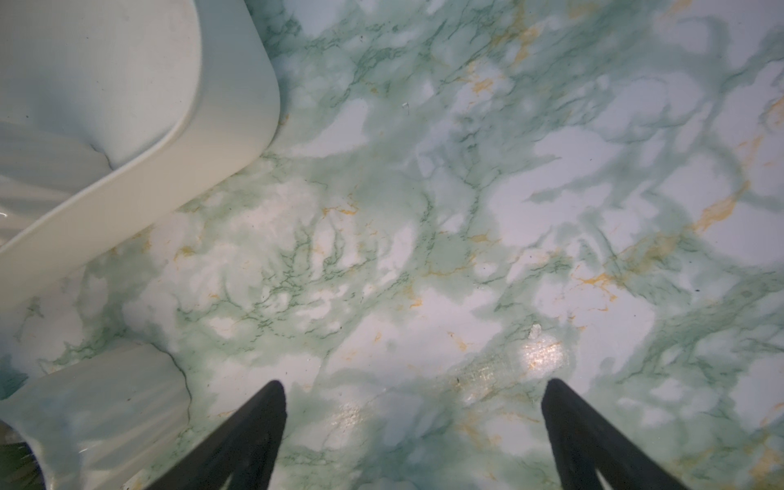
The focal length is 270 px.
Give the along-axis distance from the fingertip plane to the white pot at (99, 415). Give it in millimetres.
50 millimetres

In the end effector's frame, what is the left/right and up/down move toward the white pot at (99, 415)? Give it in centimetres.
left 20.5 centimetres, down 9.0 centimetres

